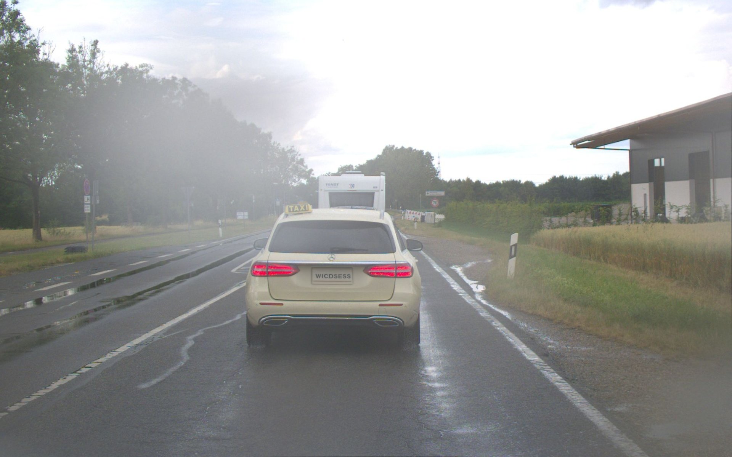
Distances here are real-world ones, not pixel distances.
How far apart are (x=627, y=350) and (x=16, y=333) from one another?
24.8 ft

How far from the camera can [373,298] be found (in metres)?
12.7

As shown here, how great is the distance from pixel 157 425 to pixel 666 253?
78.6ft

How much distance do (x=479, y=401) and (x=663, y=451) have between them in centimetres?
192

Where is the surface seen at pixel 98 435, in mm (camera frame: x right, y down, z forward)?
(-1758, 1396, 8654)

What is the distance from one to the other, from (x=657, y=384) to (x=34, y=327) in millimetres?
8635

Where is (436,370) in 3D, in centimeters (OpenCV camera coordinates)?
(69, 138, 1239)

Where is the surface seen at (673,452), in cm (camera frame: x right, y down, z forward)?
(202, 148, 851)

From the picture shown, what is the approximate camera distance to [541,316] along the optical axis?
1758 centimetres

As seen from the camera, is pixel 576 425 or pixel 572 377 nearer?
pixel 576 425

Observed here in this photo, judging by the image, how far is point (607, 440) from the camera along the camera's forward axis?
8.50 metres

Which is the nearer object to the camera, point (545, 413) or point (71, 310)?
point (545, 413)

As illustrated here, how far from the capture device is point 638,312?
16488 mm

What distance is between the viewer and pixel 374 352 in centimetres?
1281

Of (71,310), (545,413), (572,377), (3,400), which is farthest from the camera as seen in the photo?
(71,310)

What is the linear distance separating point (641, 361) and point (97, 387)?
5.51 m

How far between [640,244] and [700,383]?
22.8 metres

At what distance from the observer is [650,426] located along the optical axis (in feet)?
30.8

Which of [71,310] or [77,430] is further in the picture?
[71,310]

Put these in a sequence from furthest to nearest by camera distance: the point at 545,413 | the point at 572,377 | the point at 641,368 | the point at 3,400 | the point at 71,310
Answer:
1. the point at 71,310
2. the point at 641,368
3. the point at 572,377
4. the point at 3,400
5. the point at 545,413

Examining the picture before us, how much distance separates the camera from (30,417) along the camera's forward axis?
30.6 feet

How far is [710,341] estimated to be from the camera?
46.5 feet

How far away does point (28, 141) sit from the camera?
62.2m
